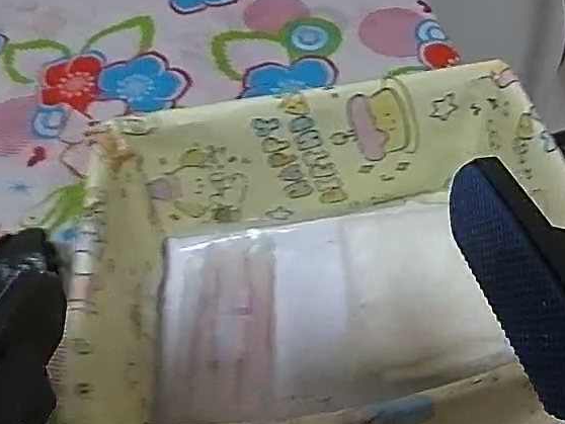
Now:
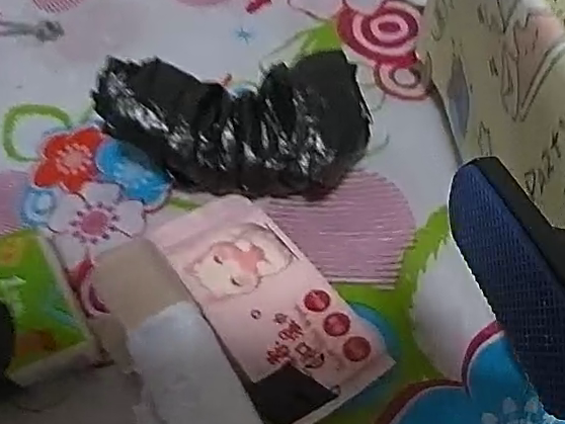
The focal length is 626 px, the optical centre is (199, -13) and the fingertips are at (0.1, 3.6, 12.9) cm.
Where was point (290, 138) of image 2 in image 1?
out of view
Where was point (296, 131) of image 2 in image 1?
[0, 290]
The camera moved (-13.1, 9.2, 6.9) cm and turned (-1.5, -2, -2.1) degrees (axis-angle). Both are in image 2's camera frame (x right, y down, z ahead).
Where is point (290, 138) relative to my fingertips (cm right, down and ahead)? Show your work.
Same point in image 1: out of view, so can't triangulate
Depth: about 21.9 cm
Right of the camera: about 3.3 cm
Down from the camera: about 5.4 cm
Offset = (right, down, depth) - fingertips = (3.3, 5.4, 21.9) - (0.1, 3.6, 12.9) = (3.2, 1.8, 9.0) cm
If I closed now, would that point be between the fingertips? no
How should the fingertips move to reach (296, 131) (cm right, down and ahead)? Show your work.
Same point in image 1: (0, 290)
Lens distortion: too large to triangulate
Depth: about 21.9 cm
Right of the camera: about 3.5 cm
Down from the camera: about 5.2 cm
Offset = (right, down, depth) - fingertips = (3.5, 5.2, 21.9) - (0.1, 3.6, 12.9) = (3.4, 1.6, 9.0) cm
If I closed now, would that point be between the fingertips? no
